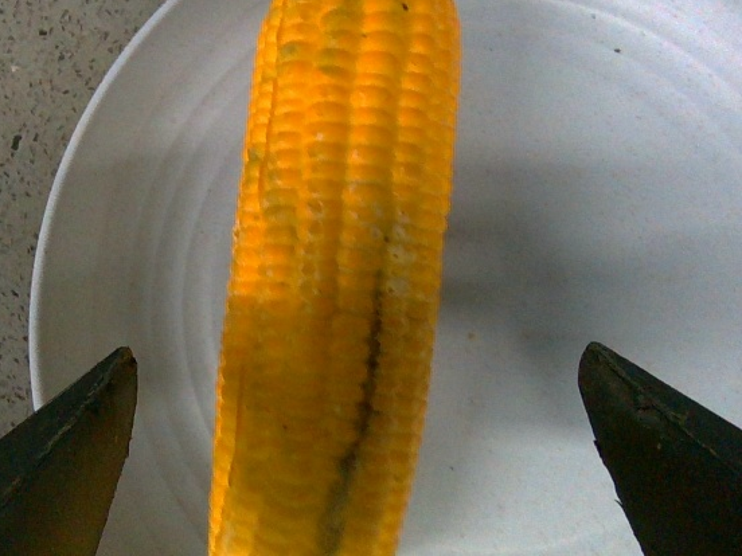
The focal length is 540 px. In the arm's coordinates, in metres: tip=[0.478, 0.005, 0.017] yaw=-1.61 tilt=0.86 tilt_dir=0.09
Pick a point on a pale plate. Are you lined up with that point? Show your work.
Pale plate: pixel (555, 181)
Spot straight below the gripper: (354, 359)
Error right in the image ≈ 0.053 m
Error up in the image ≈ 0.052 m
Image right, in the arm's axes = (cos(yaw), sin(yaw)) = (cos(-1.61), sin(-1.61)) = (-0.039, -0.999)
Image up, in the arm's axes = (-sin(yaw), cos(yaw)) = (0.999, -0.039)
Move = error right × image right + error up × image up = 0.053 × (-0.039, -0.999) + 0.052 × (0.999, -0.039) = (0.050, -0.055) m
Goal = tip + move = (0.478, 0.005) + (0.050, -0.055) = (0.528, -0.050) m
Length of the move = √(0.050² + (-0.055)²) = 0.074 m
Lined up (within 0.02 m)? 0.074 ≥ 0.02, so no
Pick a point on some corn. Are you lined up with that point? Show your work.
Corn: pixel (346, 259)
Spot straight below the gripper: (354, 359)
Error right in the image ≈ -0.001 m
Error up in the image ≈ 0.018 m
Image right, in the arm's axes = (cos(yaw), sin(yaw)) = (cos(-1.61), sin(-1.61)) = (-0.039, -0.999)
Image up, in the arm's axes = (-sin(yaw), cos(yaw)) = (0.999, -0.039)
Move = error right × image right + error up × image up = -0.001 × (-0.039, -0.999) + 0.018 × (0.999, -0.039) = (0.018, 0.000) m
Goal = tip + move = (0.478, 0.005) + (0.018, 0.000) = (0.496, 0.005) m
Length of the move = √(0.018² + 0.000²) = 0.018 m
Lined up (within 0.02 m)? 0.018 < 0.02, so yes
